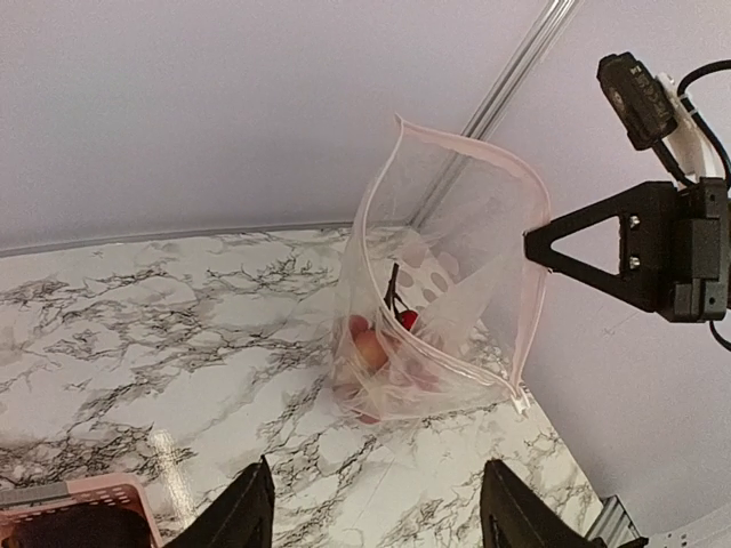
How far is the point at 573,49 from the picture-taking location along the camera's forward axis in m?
0.537

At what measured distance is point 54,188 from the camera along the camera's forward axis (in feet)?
1.238

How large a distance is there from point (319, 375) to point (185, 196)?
326mm

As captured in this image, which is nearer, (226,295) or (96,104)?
(96,104)

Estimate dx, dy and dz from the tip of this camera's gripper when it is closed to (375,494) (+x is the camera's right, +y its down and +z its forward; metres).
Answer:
(0.002, 0.200, 0.317)

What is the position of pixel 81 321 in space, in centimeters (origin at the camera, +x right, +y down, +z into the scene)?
(-35.5, 4.9, 37.7)

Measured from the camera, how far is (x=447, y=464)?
0.480 metres

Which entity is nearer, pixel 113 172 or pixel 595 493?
pixel 113 172

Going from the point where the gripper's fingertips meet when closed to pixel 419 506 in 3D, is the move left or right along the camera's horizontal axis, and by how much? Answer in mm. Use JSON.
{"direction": "right", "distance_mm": 57}

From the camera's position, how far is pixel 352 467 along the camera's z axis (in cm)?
42.4

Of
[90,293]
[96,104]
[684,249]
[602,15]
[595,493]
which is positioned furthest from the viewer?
[595,493]

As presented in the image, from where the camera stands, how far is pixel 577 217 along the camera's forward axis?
182 millimetres

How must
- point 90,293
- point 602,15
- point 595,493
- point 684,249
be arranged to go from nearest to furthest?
point 684,249 → point 90,293 → point 602,15 → point 595,493

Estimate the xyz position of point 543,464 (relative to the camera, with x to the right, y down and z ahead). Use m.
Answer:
(0.282, 0.302, 0.548)

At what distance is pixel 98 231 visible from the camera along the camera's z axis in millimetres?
467

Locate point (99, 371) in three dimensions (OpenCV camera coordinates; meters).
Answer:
(-0.309, 0.102, 0.354)

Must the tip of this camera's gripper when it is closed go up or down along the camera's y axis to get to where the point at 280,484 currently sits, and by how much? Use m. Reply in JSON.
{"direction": "down", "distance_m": 0.168}

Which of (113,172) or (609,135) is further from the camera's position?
(609,135)

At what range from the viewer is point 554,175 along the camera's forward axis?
0.617m

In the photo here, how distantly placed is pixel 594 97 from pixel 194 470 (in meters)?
0.784

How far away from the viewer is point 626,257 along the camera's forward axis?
164 mm

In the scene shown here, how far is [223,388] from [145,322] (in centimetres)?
13.1

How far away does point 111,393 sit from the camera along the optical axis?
1.138 feet

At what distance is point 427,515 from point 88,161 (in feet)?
2.035

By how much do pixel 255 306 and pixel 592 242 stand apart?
0.546 metres

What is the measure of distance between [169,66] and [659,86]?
1.536 ft

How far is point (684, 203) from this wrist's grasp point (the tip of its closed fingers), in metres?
0.183
